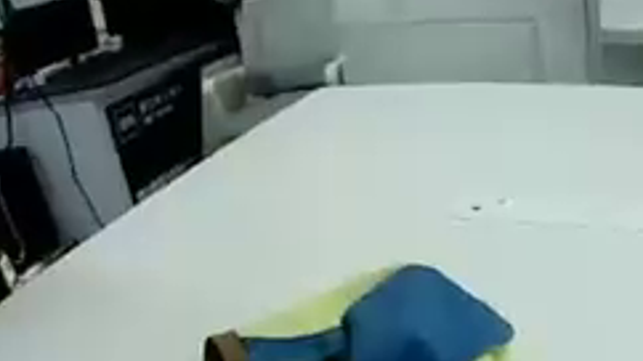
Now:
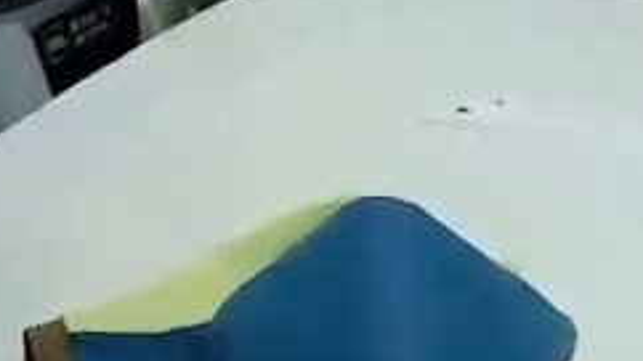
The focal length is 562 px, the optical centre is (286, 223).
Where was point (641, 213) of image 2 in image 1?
[593, 274]
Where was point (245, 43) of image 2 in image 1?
[314, 143]
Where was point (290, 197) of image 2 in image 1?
[362, 265]
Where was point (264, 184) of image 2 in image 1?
[343, 256]
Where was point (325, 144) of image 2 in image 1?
[383, 229]
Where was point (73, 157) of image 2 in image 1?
[190, 231]
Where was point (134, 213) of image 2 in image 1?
[251, 273]
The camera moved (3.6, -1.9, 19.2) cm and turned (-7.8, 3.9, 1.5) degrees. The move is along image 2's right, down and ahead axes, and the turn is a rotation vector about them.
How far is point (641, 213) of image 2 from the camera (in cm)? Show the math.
Same point in image 1: (593, 274)
Lens distortion: too large to triangulate
Depth by eye: about 29.6 cm
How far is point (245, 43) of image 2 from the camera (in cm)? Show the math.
Same point in image 1: (314, 143)
Lens distortion: too large to triangulate
Depth by eye: about 77.2 cm
